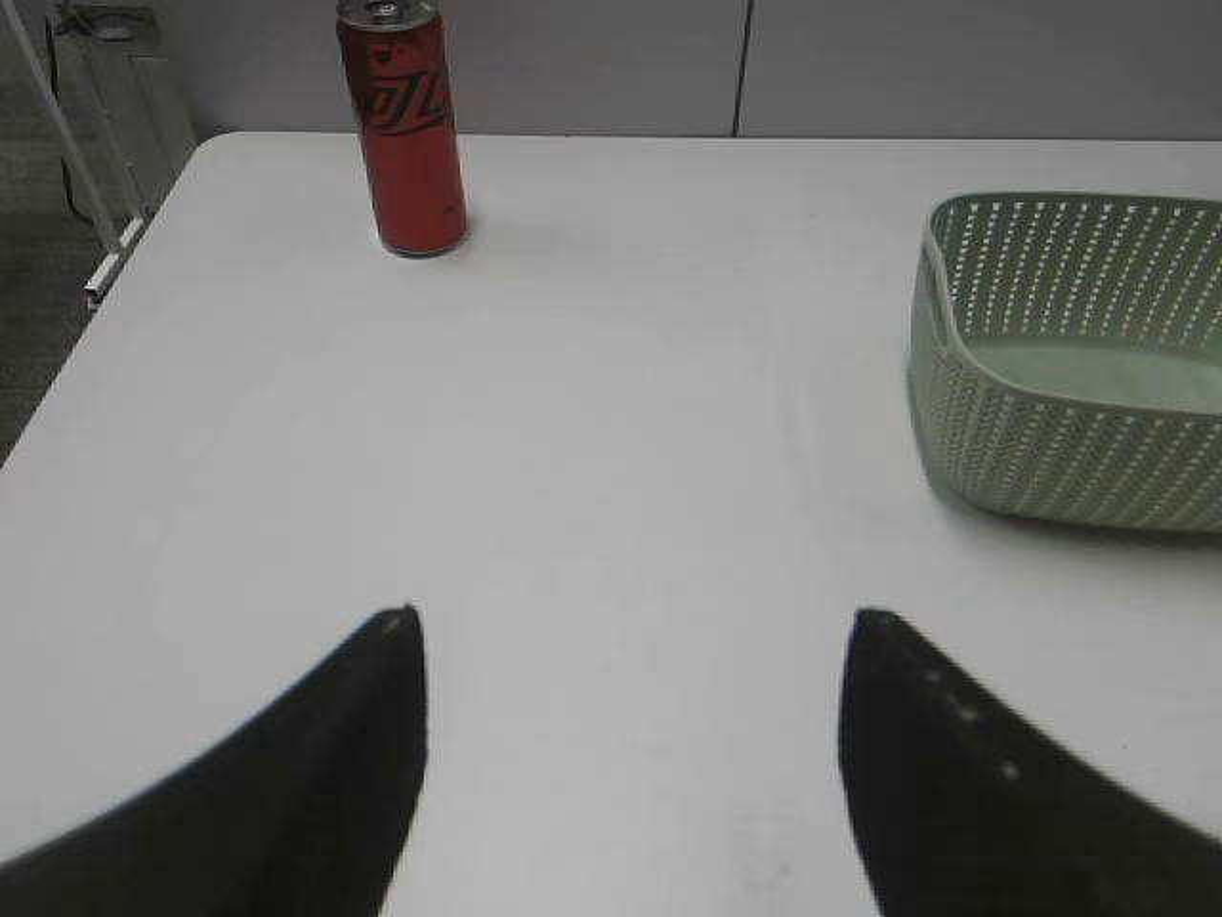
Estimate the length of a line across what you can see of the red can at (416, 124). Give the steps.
Physical size ≈ 5.1 cm
Opposite edges: (360, 132), (453, 120)
Size in pixels = √((453 − 360)² + (132 − 120)²) = 94 px
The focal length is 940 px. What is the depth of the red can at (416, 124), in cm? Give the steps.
Depth = focal length × physical size / size in pixels = 940 × 5.1 / 94 = 51.0 cm
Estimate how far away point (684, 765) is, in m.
0.348
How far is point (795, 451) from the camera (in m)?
0.461
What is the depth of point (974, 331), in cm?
52.2
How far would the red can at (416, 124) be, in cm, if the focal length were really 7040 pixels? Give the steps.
Depth = focal length × physical size / size in pixels = 7040 × 5.1 / 94 = 382.0 cm
